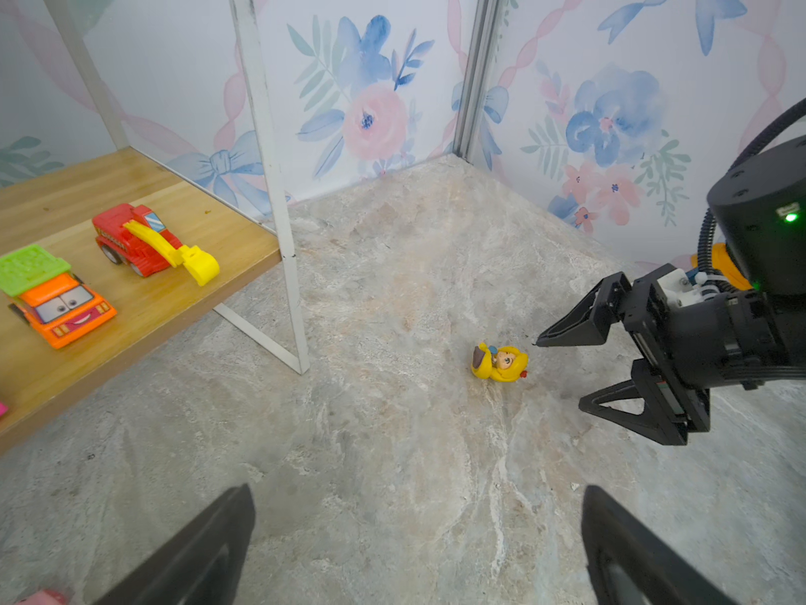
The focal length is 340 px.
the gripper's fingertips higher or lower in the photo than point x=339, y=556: higher
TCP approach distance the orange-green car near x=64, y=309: 0.093 m
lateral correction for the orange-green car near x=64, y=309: left
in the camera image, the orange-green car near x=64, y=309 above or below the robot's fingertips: above
